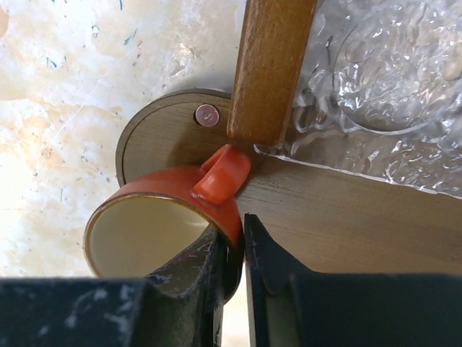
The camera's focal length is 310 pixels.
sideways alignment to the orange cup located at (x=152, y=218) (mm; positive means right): -36
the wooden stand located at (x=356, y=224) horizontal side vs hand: right
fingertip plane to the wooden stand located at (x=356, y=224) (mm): 12
